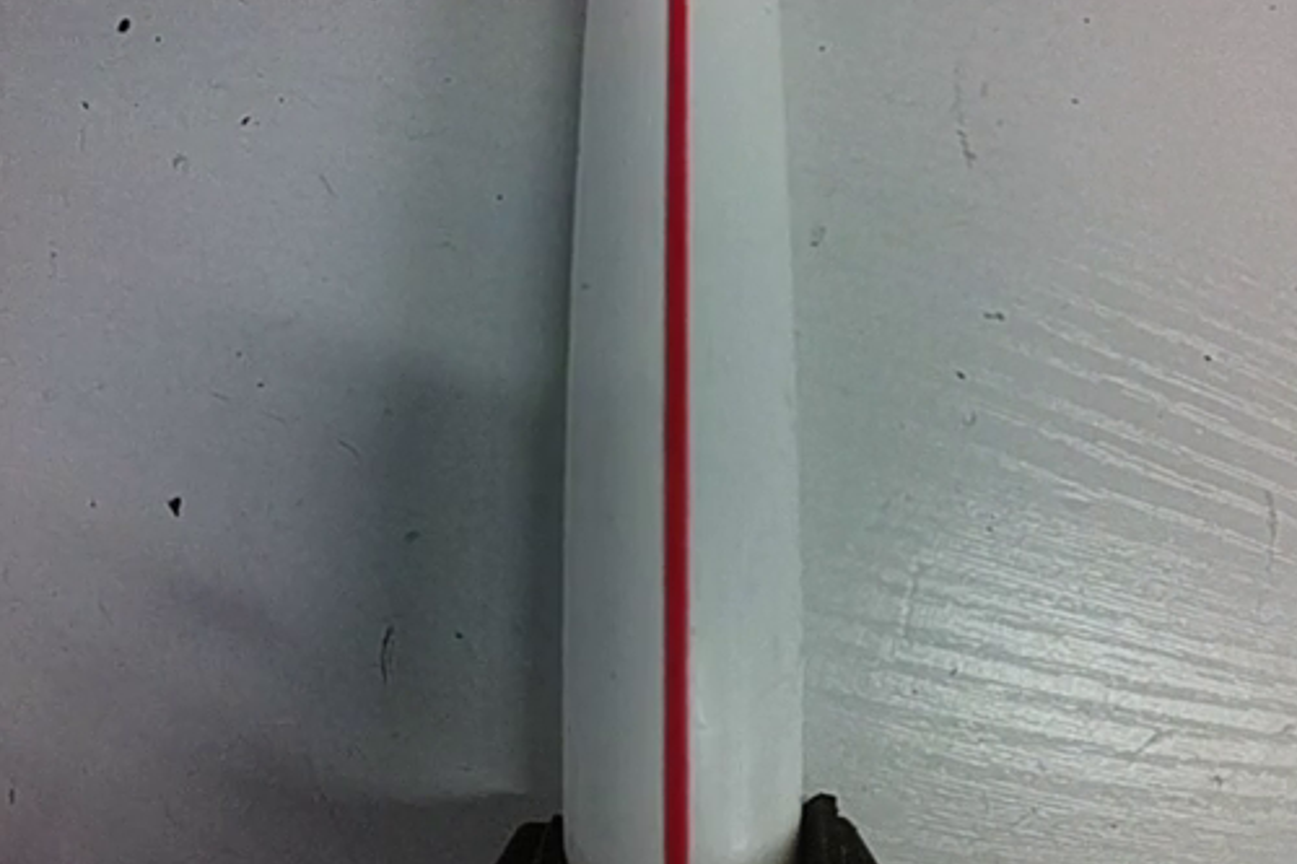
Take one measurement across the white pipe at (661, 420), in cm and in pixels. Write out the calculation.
Physical span ≈ 2.6 cm
Edges: (569, 420), (792, 420)
Span in the image = 792 - 569 = 223 px
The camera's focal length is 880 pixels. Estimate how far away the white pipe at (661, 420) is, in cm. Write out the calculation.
Distance = focal length * physical span / span in the image = 880 * 2.6 / 223 = 10.3 cm
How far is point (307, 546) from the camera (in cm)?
10.7
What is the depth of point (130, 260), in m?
0.118
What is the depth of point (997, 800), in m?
0.097
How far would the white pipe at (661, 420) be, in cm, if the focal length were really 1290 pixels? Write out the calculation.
Distance = focal length * physical span / span in the image = 1290 * 2.6 / 223 = 15.0 cm
